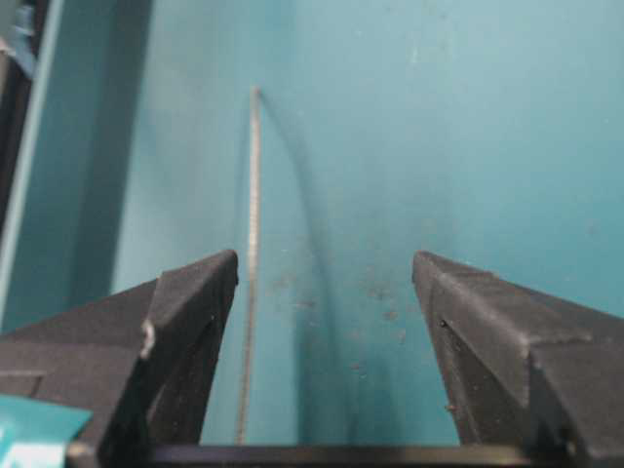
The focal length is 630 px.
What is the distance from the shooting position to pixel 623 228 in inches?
8.05

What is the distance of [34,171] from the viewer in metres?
0.209

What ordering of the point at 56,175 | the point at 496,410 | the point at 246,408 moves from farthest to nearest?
the point at 56,175, the point at 246,408, the point at 496,410

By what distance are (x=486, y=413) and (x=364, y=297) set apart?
83 millimetres

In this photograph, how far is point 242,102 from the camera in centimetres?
21.7

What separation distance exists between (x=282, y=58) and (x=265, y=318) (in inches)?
3.62

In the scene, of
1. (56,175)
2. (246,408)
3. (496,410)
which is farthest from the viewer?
(56,175)

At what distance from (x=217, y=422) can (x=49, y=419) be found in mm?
125

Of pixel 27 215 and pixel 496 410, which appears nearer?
pixel 496 410

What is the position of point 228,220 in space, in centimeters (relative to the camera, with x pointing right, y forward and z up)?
(-2.6, 20.5, 0.7)

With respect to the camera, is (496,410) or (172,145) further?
(172,145)

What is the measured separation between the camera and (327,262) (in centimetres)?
20.1

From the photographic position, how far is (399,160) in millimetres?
212

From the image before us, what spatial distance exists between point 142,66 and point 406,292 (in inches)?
4.70

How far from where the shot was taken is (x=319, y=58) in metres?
0.223

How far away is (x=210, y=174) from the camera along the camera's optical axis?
0.210 m

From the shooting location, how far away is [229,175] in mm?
210

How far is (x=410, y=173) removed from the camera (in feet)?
0.690

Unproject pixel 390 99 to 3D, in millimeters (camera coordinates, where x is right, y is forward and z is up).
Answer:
(28, 218, 49)

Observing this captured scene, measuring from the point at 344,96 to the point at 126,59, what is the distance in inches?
3.05

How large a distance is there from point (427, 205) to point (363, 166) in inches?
0.98

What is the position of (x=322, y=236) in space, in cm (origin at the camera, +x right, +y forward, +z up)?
(0.5, 20.4, 0.2)

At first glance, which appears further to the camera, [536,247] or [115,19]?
[115,19]
